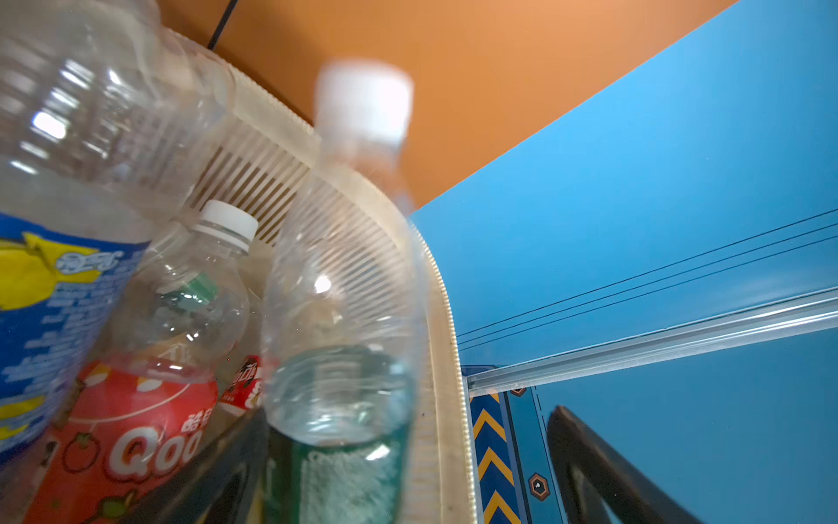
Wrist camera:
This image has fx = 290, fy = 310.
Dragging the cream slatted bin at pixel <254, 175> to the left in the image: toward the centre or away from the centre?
away from the centre
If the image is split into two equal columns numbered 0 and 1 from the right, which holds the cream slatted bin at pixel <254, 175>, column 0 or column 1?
column 1
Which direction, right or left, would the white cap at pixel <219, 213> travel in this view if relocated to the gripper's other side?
right
